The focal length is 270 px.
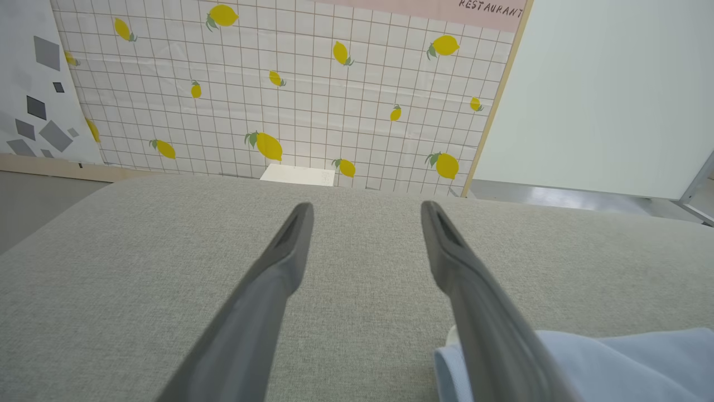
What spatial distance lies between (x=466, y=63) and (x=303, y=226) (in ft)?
2.71

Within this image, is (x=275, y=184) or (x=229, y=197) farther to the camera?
(x=275, y=184)

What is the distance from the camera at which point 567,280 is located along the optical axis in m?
0.27

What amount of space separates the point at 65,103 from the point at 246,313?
1.20 metres

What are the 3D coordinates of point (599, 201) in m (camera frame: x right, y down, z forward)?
(1.126, 0.044, 1.220)

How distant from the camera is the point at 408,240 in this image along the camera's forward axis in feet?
0.99

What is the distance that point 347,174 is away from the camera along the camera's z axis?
93.4 centimetres

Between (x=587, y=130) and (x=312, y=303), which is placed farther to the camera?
(x=587, y=130)

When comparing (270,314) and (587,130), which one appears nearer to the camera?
(270,314)

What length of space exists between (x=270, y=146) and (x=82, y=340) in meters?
0.76

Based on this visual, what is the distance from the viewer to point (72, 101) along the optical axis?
31.56 inches

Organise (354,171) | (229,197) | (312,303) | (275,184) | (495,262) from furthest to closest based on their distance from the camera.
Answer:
1. (354,171)
2. (275,184)
3. (229,197)
4. (495,262)
5. (312,303)

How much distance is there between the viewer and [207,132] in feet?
2.82

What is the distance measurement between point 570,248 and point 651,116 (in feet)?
3.89

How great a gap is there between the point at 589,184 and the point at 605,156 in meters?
0.14

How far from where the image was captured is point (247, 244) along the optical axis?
10.68 inches

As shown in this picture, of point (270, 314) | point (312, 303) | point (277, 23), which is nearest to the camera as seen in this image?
point (270, 314)

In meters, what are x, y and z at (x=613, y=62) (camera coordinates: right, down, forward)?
(0.897, -0.451, 0.902)

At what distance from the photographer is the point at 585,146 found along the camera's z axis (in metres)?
1.07

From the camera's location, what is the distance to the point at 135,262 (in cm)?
24.1

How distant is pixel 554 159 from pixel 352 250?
3.844 feet

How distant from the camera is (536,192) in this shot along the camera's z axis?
1.19 meters

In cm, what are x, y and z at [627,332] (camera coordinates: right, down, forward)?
(23.6, 12.2, 22.2)
